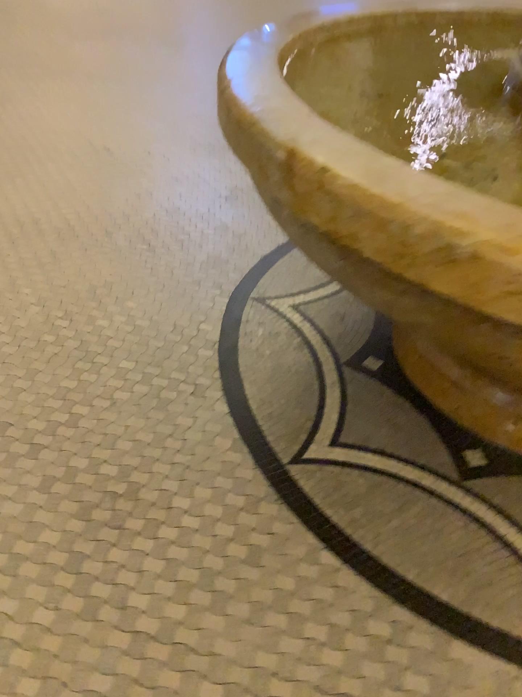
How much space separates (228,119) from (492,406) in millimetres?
944

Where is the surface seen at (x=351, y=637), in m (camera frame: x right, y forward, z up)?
(0.17, 1.10, -0.56)

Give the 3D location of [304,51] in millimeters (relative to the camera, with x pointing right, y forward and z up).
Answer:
(126, 1621, 815)

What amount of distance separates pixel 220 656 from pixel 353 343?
985 mm

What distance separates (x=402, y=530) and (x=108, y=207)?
5.76 ft

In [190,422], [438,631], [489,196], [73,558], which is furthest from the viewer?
[489,196]

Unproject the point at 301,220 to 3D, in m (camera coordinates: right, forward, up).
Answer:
(0.07, 0.99, 0.21)

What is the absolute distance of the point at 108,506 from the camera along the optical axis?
4.26 ft

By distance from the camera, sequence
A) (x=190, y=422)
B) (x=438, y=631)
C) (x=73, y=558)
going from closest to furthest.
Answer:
(x=438, y=631) < (x=73, y=558) < (x=190, y=422)

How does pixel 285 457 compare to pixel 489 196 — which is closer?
pixel 285 457

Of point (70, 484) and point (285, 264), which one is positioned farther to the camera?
point (285, 264)

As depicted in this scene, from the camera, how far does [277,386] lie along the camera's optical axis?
5.28 feet

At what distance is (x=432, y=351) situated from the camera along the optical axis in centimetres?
159

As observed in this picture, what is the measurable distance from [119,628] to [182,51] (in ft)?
14.0

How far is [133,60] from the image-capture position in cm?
413

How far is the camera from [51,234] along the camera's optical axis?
2.20 metres

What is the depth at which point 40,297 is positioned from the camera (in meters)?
1.90

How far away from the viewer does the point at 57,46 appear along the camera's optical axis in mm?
4297

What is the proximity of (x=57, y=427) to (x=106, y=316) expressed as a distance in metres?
0.47

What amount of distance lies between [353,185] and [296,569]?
0.80 m

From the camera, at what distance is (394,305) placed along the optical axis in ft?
2.96

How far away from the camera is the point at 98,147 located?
288 cm
